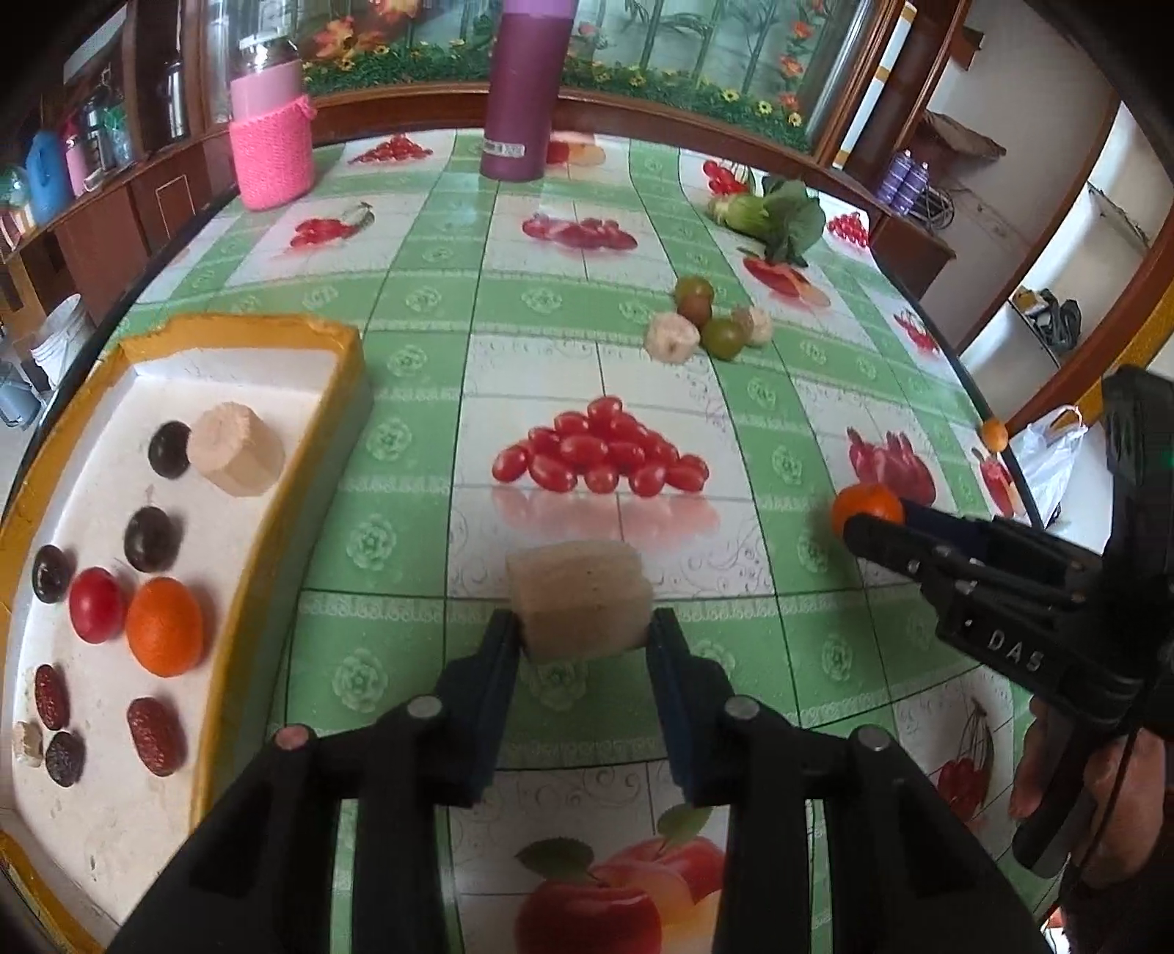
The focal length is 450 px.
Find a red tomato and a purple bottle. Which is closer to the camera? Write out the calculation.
Red tomato: pixel (552, 475), depth ≈ 18.6 cm
Purple bottle: pixel (515, 157), depth ≈ 31.4 cm
Depths: 18.6 < 31.4
Answer: red tomato
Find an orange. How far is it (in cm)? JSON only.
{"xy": [862, 498], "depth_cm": 16.7}
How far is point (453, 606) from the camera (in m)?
0.152
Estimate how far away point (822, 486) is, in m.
0.217
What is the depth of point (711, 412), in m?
0.223
